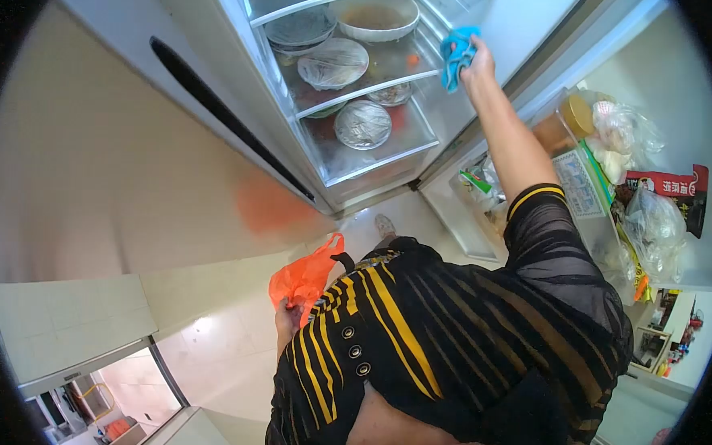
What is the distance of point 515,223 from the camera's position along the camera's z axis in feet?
0.928

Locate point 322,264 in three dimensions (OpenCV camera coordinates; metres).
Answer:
(-0.114, 0.145, 0.837)

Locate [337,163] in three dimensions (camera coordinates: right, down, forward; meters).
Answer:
(-0.067, -0.214, 0.881)

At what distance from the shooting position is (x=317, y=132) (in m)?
0.901

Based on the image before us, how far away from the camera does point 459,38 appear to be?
34.1 cm

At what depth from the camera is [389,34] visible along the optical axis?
1.530 ft

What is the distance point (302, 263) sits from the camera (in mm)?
840

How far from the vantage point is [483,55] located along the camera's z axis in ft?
1.015

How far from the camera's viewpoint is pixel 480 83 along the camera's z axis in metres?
0.321

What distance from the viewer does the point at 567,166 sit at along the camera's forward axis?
269 millimetres

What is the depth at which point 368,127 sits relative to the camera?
785 mm
